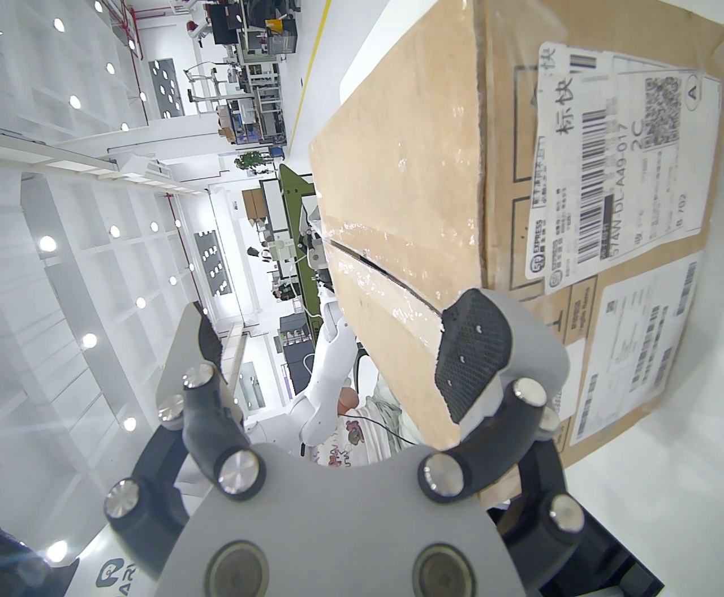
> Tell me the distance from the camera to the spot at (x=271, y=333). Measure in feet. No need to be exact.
22 ft
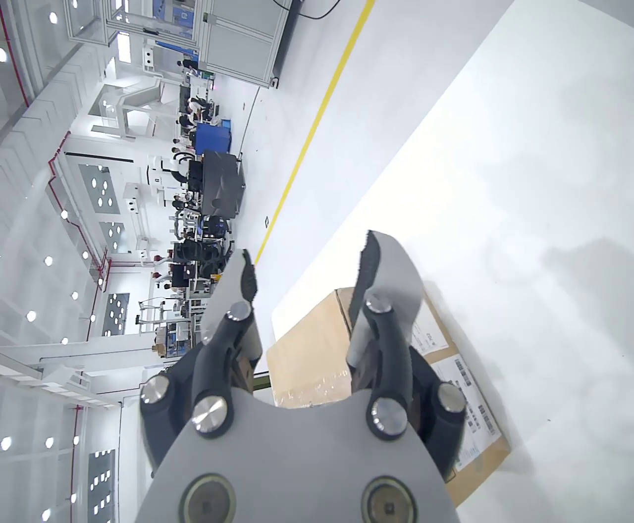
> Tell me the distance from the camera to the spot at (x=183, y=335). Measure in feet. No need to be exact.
19 ft
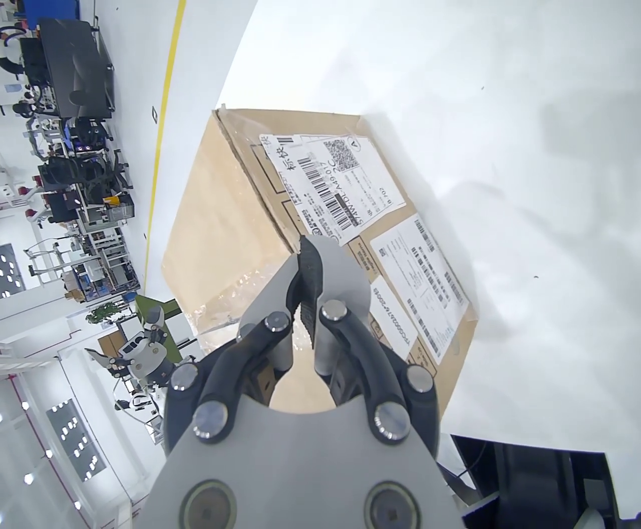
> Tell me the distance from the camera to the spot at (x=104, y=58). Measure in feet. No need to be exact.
8 ft
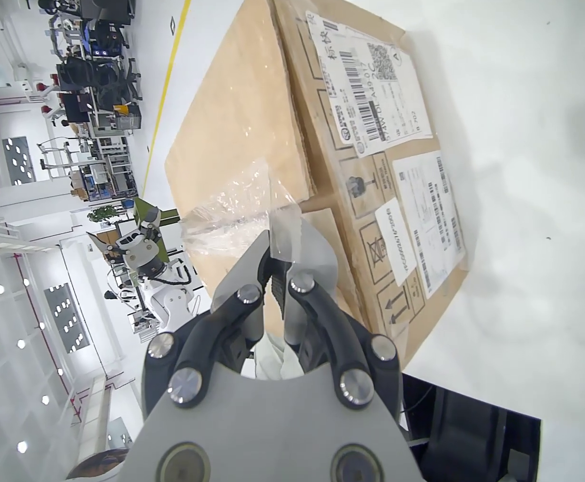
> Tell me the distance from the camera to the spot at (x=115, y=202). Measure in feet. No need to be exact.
18 ft
